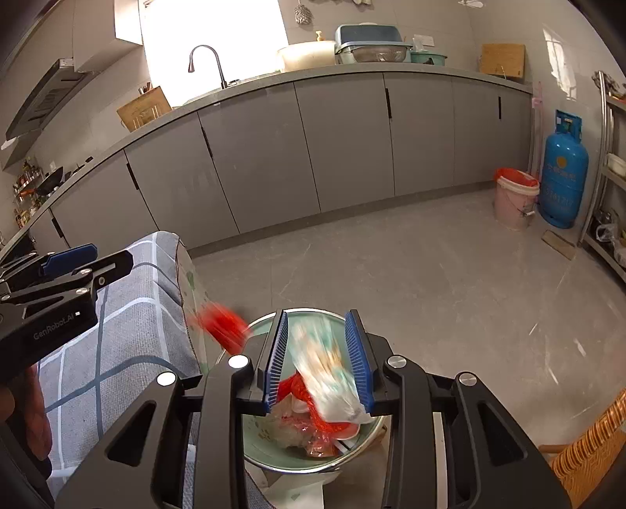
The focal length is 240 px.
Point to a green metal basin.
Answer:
(313, 462)

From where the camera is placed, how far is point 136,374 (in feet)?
0.537

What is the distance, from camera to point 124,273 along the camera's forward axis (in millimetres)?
132

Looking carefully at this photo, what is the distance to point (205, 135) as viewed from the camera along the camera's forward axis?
0.874 metres

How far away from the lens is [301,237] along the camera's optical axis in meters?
1.210

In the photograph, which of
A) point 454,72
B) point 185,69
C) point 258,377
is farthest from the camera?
point 185,69

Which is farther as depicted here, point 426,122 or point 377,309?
point 426,122

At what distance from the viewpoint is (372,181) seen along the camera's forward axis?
113.5 centimetres

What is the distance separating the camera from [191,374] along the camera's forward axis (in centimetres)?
23.4

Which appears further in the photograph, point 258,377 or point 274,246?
point 274,246

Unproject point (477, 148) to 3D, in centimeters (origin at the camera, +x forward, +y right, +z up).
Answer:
(107.1, 95.7, 63.5)

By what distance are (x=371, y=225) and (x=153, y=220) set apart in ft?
3.696

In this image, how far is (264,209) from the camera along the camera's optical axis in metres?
1.138

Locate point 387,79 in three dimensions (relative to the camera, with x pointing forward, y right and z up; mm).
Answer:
(829, 330, 793)

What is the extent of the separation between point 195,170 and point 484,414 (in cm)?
116.9

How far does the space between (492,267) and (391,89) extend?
88.9cm

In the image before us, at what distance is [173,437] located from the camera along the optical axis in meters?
0.046

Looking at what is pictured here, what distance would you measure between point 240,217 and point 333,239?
0.469 meters
